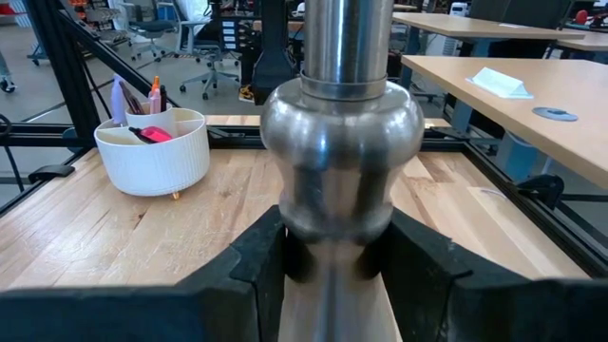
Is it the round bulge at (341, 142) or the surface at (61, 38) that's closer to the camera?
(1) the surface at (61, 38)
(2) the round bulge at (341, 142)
(2) the round bulge at (341, 142)
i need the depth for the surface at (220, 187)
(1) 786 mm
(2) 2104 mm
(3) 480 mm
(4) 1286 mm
(3) 480 mm
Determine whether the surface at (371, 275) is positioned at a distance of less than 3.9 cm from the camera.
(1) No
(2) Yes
(1) No
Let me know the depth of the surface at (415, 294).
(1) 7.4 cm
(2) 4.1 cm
(1) 7.4 cm
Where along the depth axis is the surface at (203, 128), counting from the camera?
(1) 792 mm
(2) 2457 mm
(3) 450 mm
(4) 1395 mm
(3) 450 mm
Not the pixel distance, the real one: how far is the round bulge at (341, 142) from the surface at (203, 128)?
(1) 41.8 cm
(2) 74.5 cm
(1) 41.8 cm
